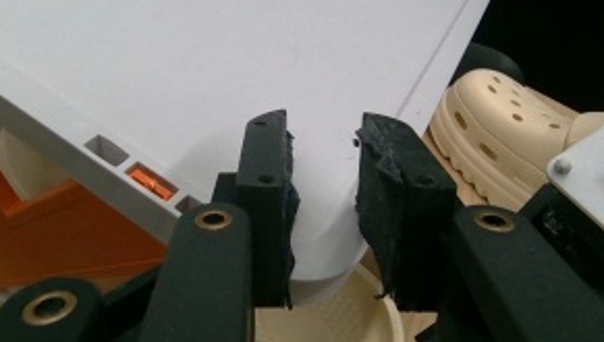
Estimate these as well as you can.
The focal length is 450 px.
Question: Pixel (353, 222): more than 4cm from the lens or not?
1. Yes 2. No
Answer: 1

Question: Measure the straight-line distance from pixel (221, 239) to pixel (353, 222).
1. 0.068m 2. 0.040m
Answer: 2

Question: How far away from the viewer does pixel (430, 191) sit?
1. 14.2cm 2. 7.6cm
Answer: 2

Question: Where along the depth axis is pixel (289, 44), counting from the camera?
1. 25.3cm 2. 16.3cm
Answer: 2

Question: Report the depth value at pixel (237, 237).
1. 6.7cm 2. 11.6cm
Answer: 1

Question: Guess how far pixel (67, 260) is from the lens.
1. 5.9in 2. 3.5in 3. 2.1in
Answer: 1

